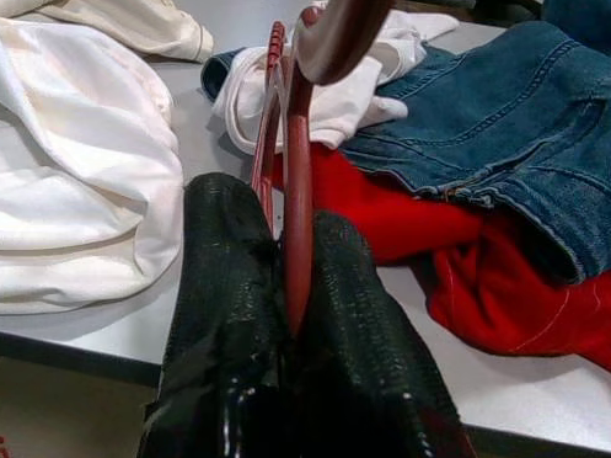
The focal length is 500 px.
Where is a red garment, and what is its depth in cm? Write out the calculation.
Pixel: (492, 299)
Opposite edges: (447, 327), (489, 212)
Span in the image = sqrt((489 - 447)**2 + (327 - 212)**2) = 122 px
Physical span ~ 6.0 cm
Distance from the camera = focal length * physical span / span in the image = 500 * 6.0 / 122 = 24.6 cm
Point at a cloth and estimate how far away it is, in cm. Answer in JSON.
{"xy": [344, 106], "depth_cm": 29.5}
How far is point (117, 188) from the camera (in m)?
0.253
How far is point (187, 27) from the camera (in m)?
0.509
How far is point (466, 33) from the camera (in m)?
0.715
